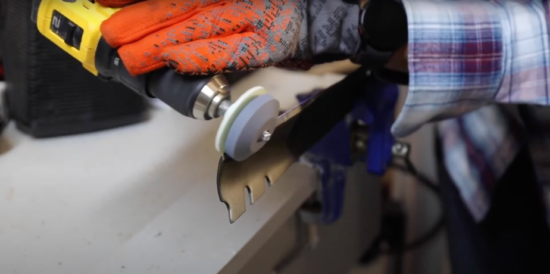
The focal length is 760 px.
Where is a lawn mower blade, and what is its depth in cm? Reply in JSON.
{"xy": [287, 143], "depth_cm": 80.1}
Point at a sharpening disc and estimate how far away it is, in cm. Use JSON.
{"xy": [234, 115], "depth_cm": 68.7}
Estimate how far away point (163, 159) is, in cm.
99.9
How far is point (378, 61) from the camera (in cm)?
88.2
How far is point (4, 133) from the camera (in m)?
1.054
